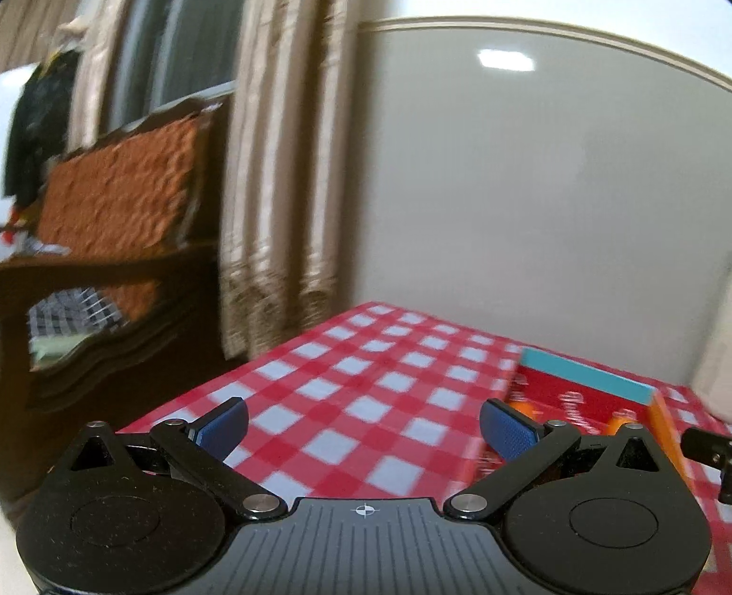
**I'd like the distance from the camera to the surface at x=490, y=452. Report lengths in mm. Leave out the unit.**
249

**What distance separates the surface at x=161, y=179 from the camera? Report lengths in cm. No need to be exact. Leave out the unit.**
64

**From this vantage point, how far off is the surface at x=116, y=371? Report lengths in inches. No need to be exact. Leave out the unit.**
20

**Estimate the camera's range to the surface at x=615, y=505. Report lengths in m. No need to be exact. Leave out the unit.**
0.05

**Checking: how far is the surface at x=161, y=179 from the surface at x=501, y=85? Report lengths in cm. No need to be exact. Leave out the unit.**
69

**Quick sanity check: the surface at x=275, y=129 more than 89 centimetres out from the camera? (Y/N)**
N

